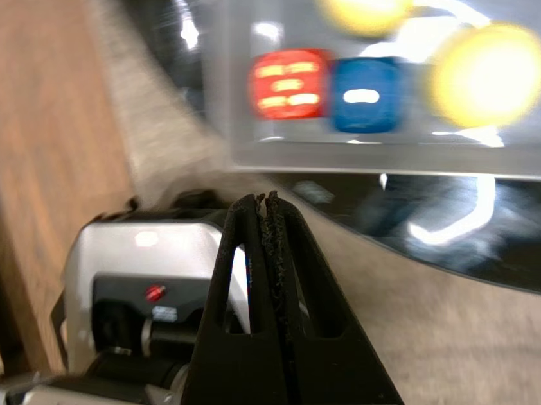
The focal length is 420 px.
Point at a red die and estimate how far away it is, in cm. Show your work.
Position in the image: (288, 74)
Edge pixels: (250, 84), (326, 84)
Apparent span = 326 - 250 = 76 px
Actual span ~ 5.5 cm
Distance from the camera = focal length * actual span / apparent span = 420 * 5.5 / 76 = 30.4 cm
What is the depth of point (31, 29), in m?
0.93
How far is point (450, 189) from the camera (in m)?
0.32
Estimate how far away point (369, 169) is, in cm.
30.5
